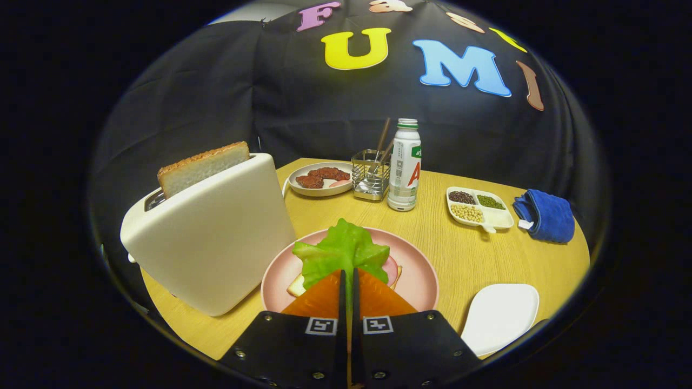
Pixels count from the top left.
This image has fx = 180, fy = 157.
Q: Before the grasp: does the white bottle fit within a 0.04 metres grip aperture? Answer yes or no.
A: no
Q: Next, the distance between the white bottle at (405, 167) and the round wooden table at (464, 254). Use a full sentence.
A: A straight line from the white bottle to the round wooden table would be 0.205 metres long.
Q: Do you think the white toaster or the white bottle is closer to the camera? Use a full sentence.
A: Of the white bottle and the white toaster, the one nearer the lens is the white toaster.
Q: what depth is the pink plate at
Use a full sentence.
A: The camera is separated from the pink plate by 0.199 metres.
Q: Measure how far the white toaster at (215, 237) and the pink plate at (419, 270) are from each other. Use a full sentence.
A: Taking depth into account, the white toaster and the pink plate are 0.238 metres apart.
